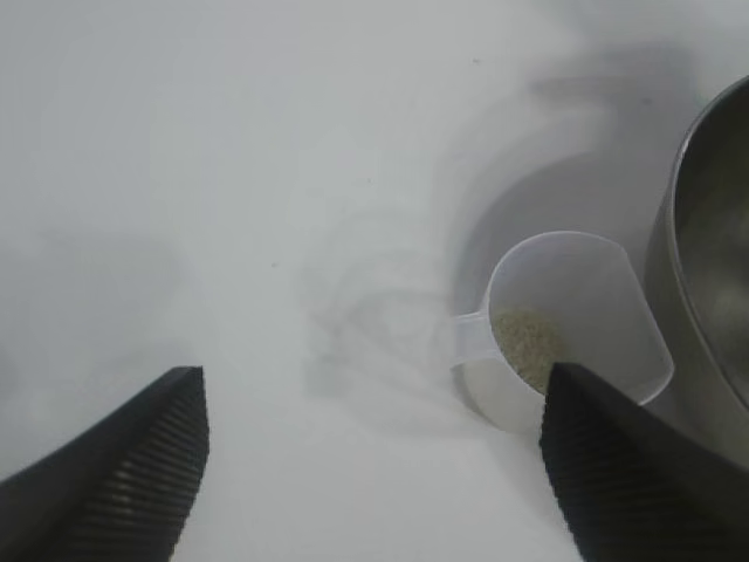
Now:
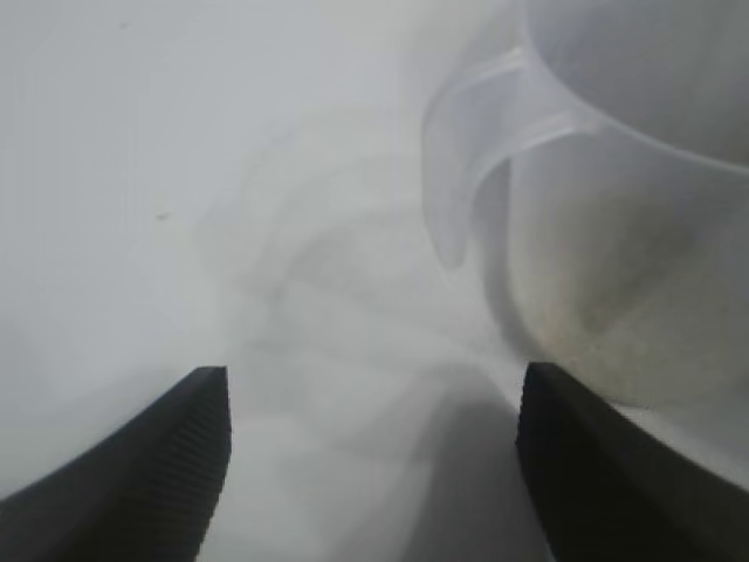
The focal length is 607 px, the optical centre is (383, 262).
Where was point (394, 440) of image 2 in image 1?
[366, 423]
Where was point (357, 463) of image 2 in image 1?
[346, 431]
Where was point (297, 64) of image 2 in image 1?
[347, 157]
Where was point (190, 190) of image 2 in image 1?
[270, 242]
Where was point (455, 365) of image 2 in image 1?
[405, 388]
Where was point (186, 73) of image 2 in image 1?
[273, 146]
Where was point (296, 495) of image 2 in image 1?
[313, 441]
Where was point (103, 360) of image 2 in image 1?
[216, 347]
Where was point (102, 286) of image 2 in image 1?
[216, 299]
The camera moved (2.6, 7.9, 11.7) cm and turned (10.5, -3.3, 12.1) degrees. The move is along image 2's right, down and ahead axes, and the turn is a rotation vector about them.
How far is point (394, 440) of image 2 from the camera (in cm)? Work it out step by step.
In image 1: (366, 423)
Lens distortion: small
Corrected for the turn = (366, 423) rotated by (-10.5, 3.3, -12.1) degrees = (450, 545)
Disparity in y = 545 - 440 = 105 px
Pixels from centre = 545 - 262 = 283 px
Depth = (focal length * move down - pixels from centre * move ahead) / disparity = (607 * 7.9 - 283 * 11.7) / 105 = (4795.3 - 3311.1) / 105 = 1484.2 / 105 = 14.1 cm
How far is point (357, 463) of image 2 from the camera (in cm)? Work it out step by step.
In image 1: (346, 431)
Lens distortion: small
Corrected for the turn = (346, 431) rotated by (-10.5, 3.3, -12.1) degrees = (431, 559)
Disparity in y = 559 - 463 = 96 px
Pixels from centre = 559 - 262 = 297 px
Depth = (focal length * move down - pixels from centre * move ahead) / disparity = (607 * 7.9 - 297 * 11.7) / 96 = (4795.3 - 3474.9) / 96 = 1320.4 / 96 = 13.8 cm
